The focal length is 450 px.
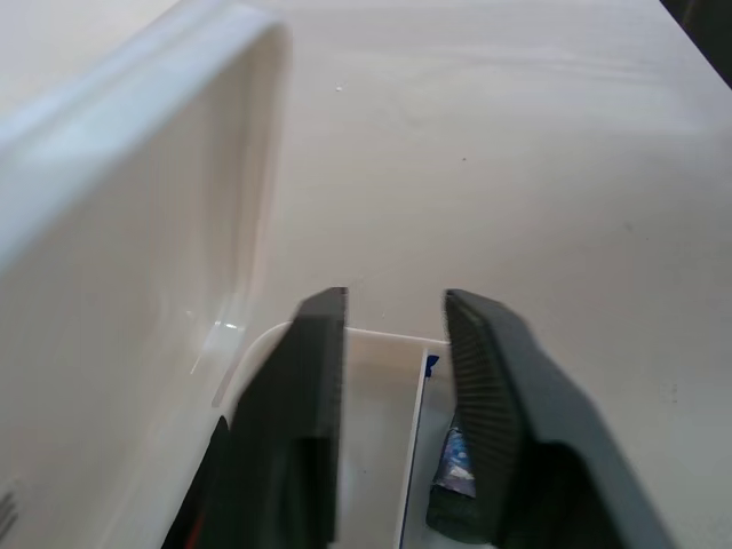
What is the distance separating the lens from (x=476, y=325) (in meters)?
0.079

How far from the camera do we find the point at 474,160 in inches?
9.70

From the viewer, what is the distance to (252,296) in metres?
0.169

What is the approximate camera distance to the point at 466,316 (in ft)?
0.277

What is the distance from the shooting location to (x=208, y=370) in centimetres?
15.8

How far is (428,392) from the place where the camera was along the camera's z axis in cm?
14.4
